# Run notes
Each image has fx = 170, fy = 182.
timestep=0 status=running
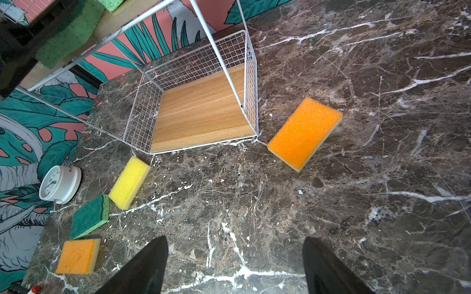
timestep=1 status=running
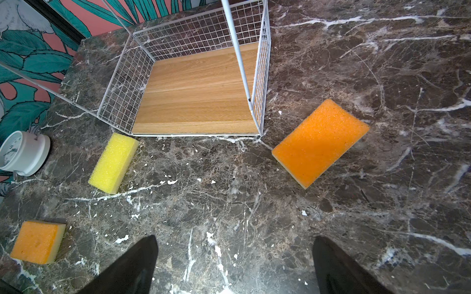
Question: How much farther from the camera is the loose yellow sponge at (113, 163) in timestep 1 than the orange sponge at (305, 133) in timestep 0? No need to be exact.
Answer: 66 millimeters.

